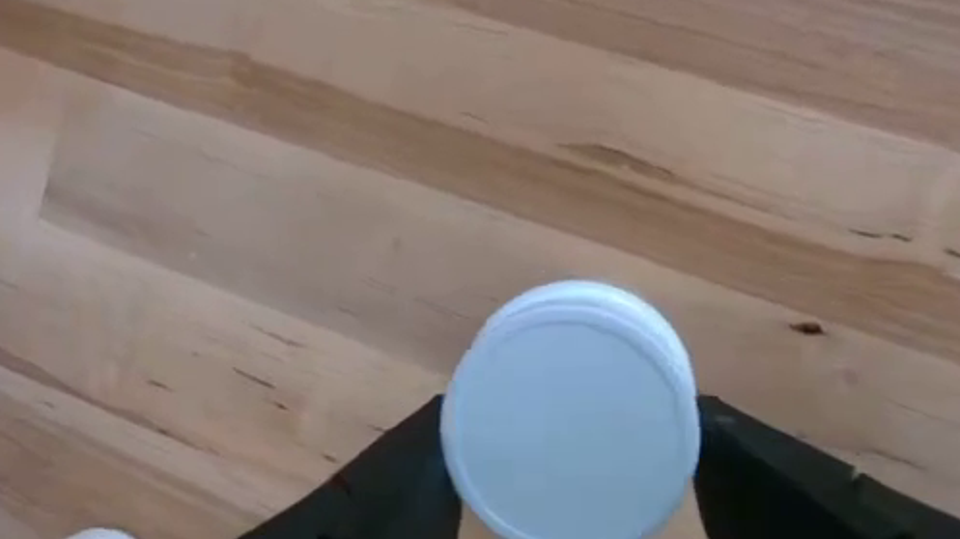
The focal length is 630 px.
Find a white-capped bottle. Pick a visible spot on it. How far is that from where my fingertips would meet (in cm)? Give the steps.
Where the fingertips would meet: pixel (586, 418), depth ≈ 10.9 cm
White-capped bottle: pixel (570, 418), depth ≈ 8.1 cm
Forward = object depth - fingertip depth = 8.1 - 10.9 = -2.8 cm
Right of the fingertips ≈ -0.5 cm
Down from the fingertips ≈ -0.5 cm
Straight-line distance = √(forward² + right² + down²) = √((-2.8)² + (-0.5)² + (-0.5)²) = 2.9 cm
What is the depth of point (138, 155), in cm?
17.4
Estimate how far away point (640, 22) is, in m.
0.146
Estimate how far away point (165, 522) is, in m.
0.179
